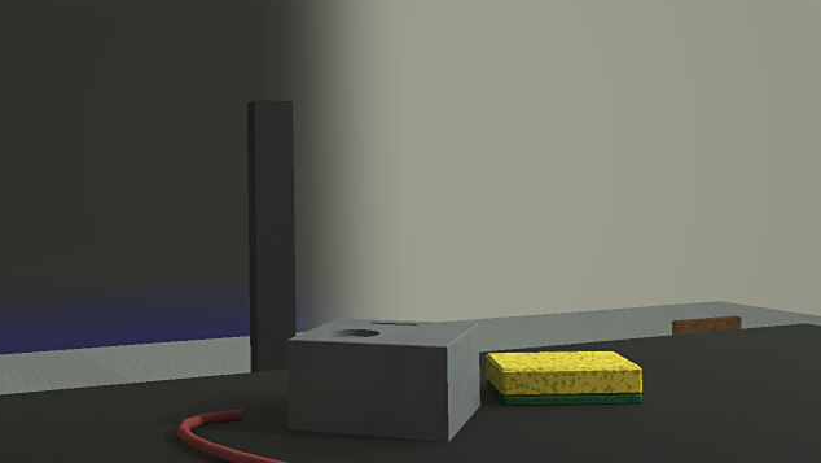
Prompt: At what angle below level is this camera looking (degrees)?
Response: 3

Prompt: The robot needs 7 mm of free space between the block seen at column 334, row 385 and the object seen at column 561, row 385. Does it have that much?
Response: Yes.

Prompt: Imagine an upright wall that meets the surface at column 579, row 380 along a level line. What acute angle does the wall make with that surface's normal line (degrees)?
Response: 90

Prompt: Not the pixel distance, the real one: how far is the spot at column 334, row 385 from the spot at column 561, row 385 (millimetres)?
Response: 165

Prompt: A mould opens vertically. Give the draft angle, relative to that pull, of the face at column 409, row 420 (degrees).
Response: 0

